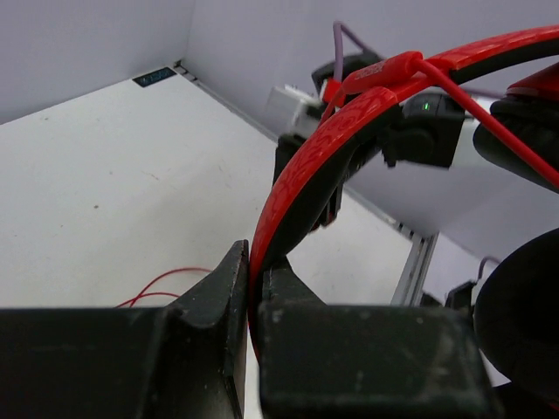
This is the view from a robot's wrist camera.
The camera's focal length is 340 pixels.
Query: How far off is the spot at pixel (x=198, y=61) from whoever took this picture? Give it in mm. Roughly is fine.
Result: Roughly 838 millimetres.
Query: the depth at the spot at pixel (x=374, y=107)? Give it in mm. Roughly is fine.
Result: That's 99 millimetres.
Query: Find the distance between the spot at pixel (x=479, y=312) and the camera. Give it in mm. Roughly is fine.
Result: The depth is 157 millimetres.
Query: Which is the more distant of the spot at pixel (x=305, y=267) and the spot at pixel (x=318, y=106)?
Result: The spot at pixel (x=305, y=267) sits farther back.
